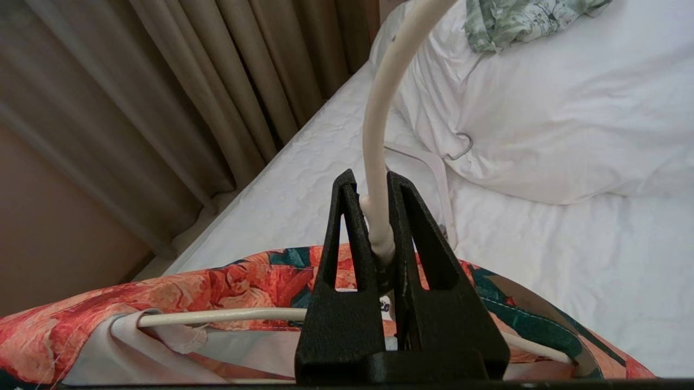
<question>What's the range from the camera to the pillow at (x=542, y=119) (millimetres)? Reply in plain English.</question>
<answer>806 mm or so.</answer>
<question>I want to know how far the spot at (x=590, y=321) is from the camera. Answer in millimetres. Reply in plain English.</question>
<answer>Its depth is about 706 mm.</answer>
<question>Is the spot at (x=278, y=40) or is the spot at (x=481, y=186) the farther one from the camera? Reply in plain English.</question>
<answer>The spot at (x=278, y=40) is further.</answer>
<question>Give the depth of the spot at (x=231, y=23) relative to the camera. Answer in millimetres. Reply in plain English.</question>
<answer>Roughly 1447 mm.</answer>
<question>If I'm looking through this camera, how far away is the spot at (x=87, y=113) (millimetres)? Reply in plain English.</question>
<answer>Around 1269 mm.</answer>
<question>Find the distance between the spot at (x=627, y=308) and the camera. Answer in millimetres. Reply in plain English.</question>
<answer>It's roughly 708 mm from the lens.</answer>
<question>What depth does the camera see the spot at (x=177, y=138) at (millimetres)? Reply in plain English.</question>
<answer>1570 mm, roughly.</answer>
